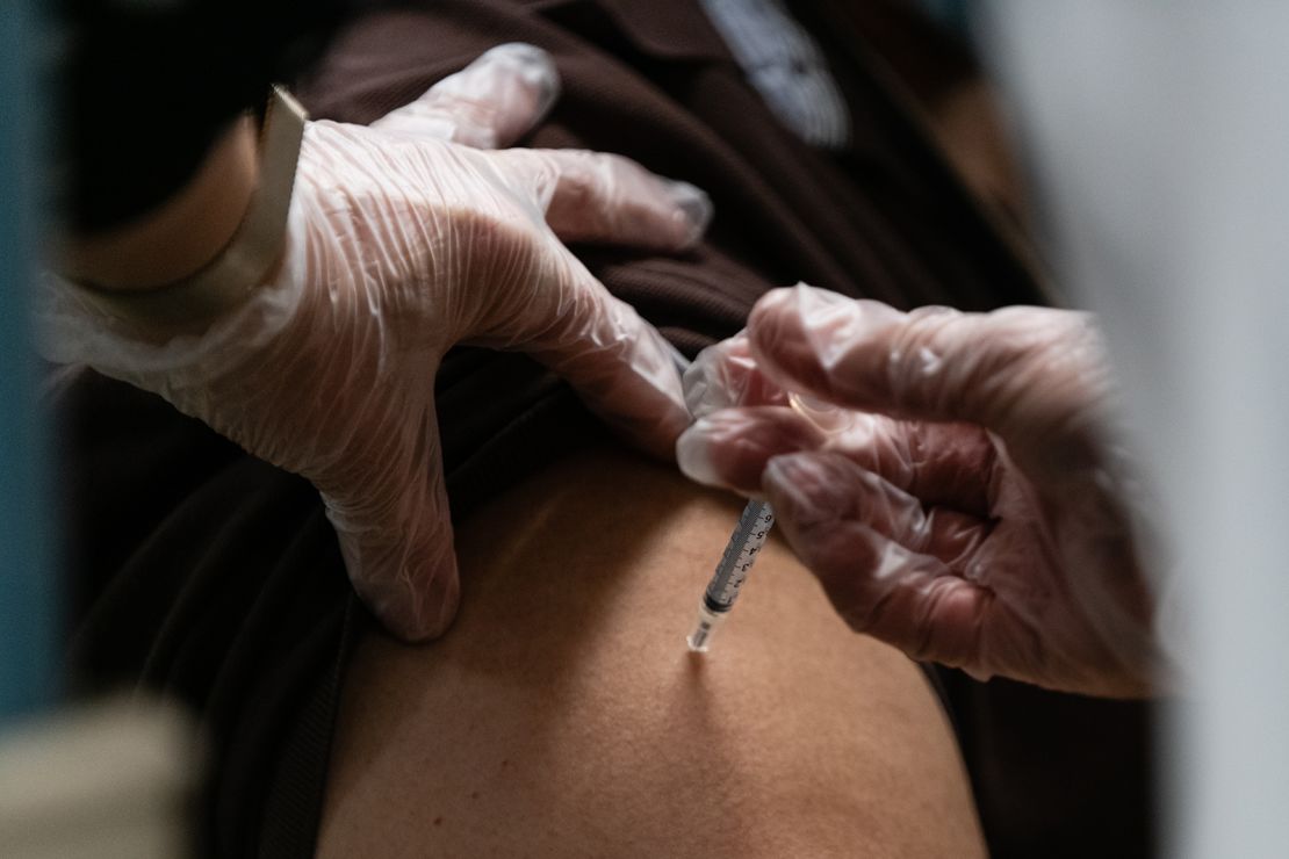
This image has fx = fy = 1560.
How far from the camera would you say the latex glove at pixel (410,303) is? Answer in mm.
Answer: 456
